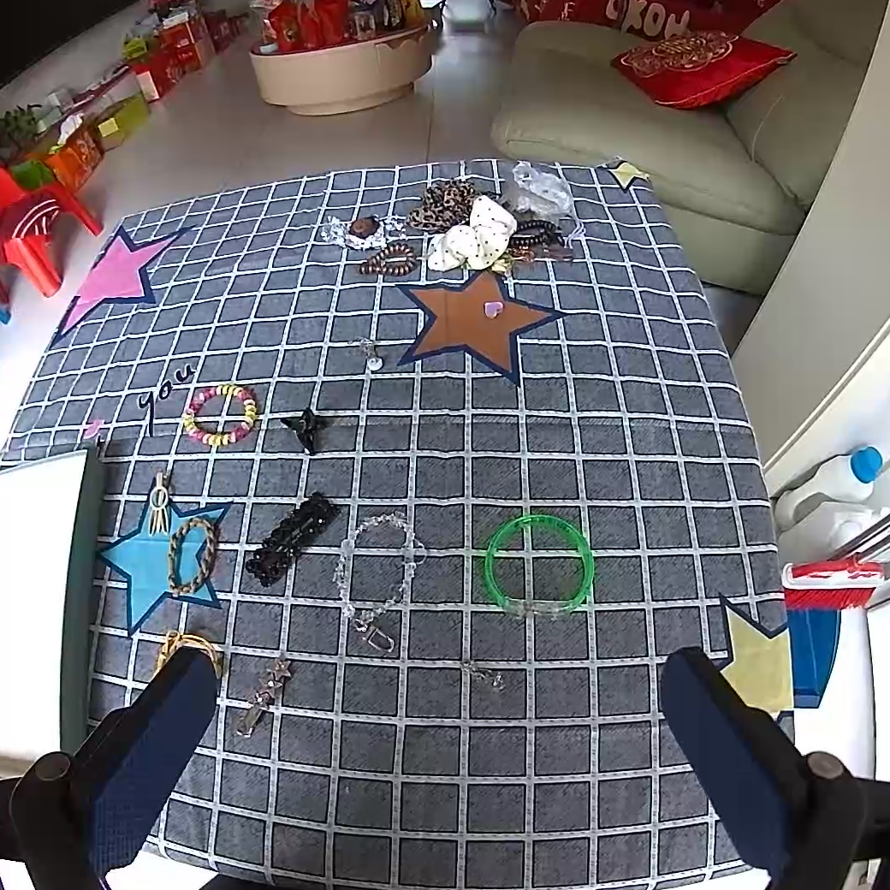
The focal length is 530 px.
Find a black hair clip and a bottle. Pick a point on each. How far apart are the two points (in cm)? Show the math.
Black hair clip: pixel (276, 554), depth ~ 37.0 cm
Bottle: pixel (846, 477), depth ~ 72.2 cm
Offset across the image ~ 84.5 cm
Depth offset = 72.2 - 37.0 = 35.2 cm
Total distance = sqrt(offset across the image**2 + depth offset**2) = sqrt(84.5**2 + 35.2**2) = 91.5 cm
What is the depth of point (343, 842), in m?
0.287
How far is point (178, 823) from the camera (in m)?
0.292
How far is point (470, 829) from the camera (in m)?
0.291
